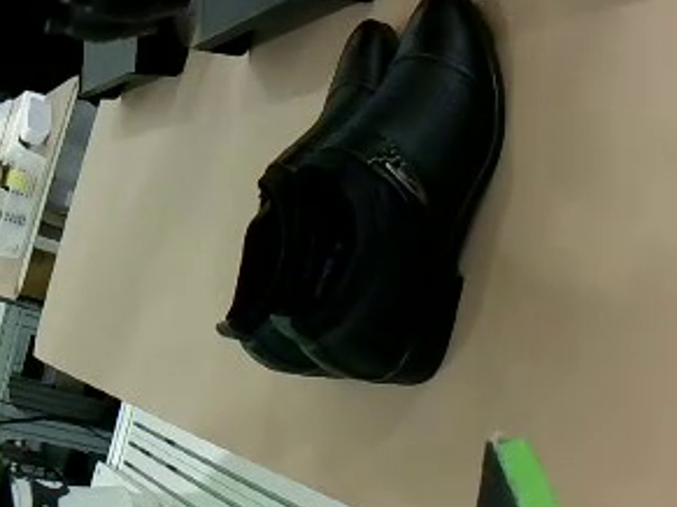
Along the camera's viewing axis, the spot at pixel (222, 17) is 77.9 centimeters out.
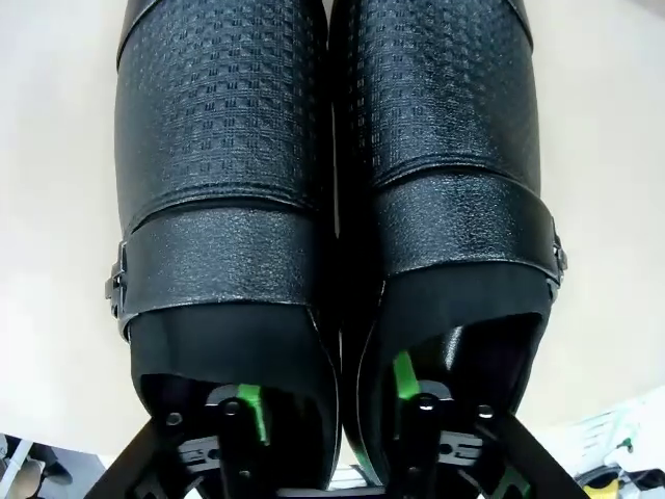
Along the camera's viewing axis, the spot at pixel (446, 137) is 9.8 centimeters out.
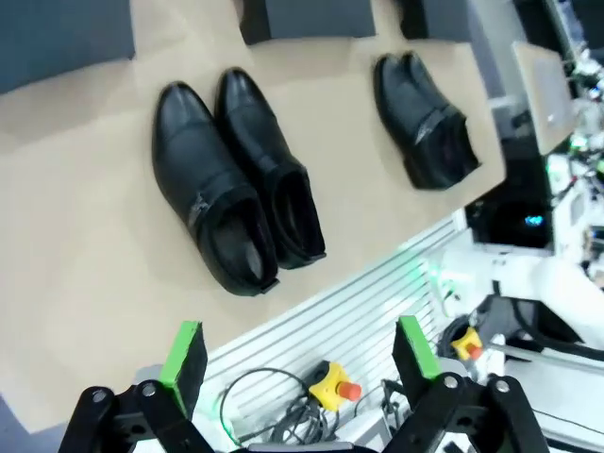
Along the camera's viewing axis, the spot at pixel (235, 329) is 44.9 centimeters out.
